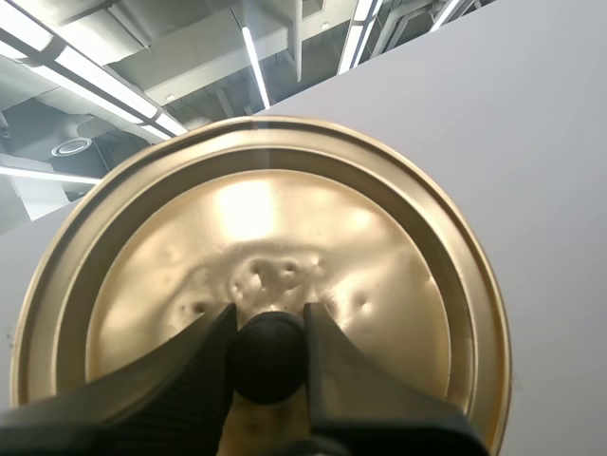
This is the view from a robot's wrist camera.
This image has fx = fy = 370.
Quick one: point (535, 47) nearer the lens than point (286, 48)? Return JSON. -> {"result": true}
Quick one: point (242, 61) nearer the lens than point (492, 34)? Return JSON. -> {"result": false}
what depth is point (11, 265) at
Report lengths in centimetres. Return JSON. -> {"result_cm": 40.9}
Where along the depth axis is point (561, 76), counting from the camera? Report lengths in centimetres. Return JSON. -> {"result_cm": 42.7}
